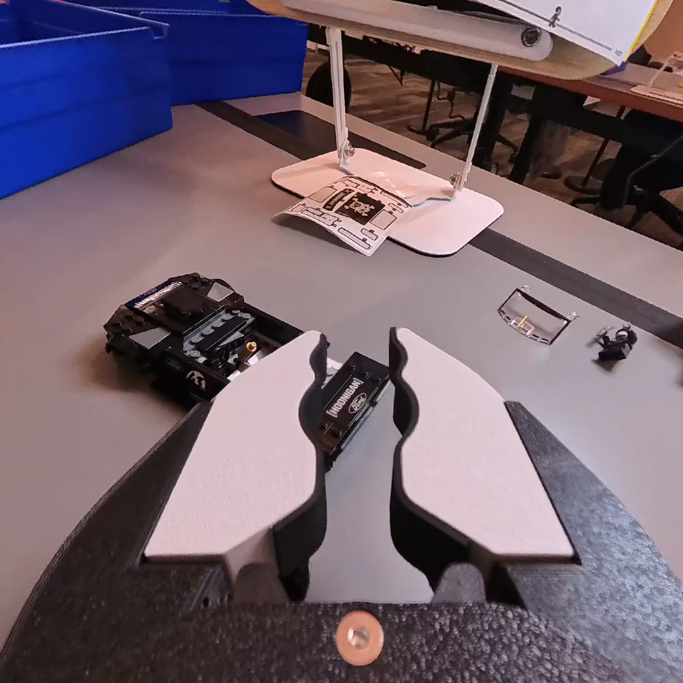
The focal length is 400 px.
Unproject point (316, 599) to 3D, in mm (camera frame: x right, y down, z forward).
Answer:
(-10, 105, 156)

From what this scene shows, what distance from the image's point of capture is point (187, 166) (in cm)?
44.8

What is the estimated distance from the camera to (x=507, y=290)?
332mm

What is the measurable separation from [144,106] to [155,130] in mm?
33

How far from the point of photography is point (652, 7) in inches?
9.77

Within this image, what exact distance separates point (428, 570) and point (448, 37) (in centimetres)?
35.4

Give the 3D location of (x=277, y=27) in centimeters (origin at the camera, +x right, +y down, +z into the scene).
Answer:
(-9.2, -46.5, 62.1)

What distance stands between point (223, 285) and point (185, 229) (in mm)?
129

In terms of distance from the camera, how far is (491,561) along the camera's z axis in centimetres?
6.0

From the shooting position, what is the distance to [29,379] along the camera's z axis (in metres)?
0.22

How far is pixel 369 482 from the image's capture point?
0.20 meters

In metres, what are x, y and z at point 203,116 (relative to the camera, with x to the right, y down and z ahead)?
(-0.189, -0.308, 0.575)

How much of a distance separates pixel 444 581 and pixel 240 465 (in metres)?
0.04

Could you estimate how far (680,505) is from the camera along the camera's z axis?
198 mm

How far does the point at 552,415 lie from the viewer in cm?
23.7

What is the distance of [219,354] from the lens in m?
0.22
